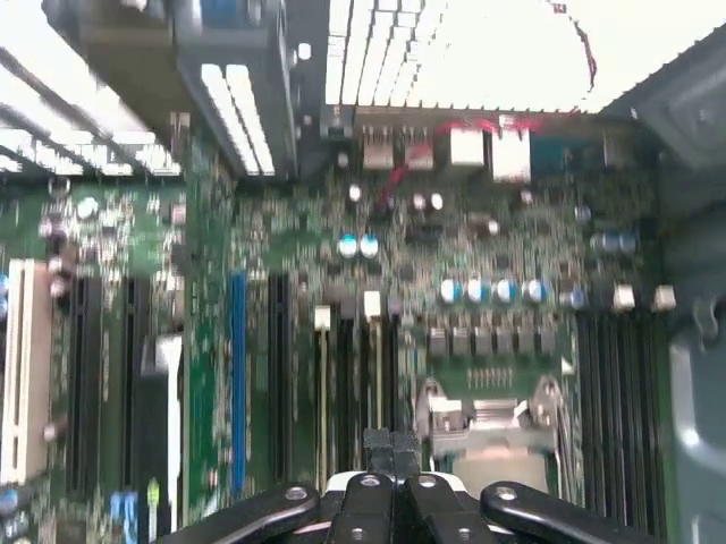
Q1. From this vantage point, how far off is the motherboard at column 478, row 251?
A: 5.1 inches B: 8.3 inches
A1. B

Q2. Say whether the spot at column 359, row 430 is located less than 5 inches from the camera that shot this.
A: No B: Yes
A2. A

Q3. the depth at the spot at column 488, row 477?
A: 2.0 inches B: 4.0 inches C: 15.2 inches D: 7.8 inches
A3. D

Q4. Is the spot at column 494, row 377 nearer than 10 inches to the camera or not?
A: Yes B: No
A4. A

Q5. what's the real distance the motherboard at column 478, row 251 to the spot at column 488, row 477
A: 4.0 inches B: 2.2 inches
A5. A

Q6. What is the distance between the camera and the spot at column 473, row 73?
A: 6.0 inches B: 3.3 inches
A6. A

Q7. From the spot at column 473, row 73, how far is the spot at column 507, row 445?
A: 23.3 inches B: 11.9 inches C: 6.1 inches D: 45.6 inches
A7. C

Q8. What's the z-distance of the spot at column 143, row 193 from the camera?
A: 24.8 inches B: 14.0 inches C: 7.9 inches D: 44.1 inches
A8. C

